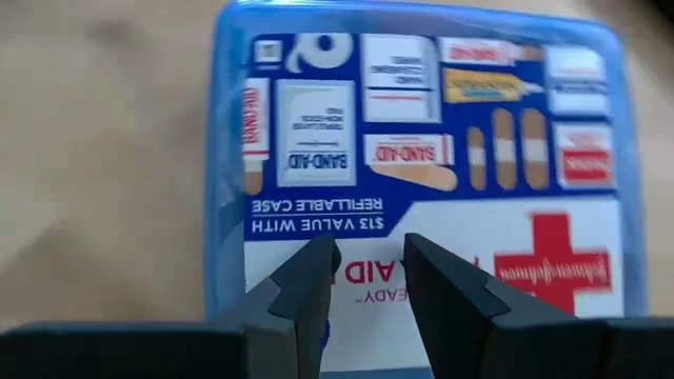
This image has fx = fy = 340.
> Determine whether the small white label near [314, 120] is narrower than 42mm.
yes
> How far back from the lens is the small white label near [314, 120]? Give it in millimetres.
105mm
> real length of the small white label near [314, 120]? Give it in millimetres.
33mm
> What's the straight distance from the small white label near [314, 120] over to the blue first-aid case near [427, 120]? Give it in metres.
0.036m
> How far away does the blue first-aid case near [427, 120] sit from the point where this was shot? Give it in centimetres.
10.9cm
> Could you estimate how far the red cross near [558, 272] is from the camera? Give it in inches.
4.3in
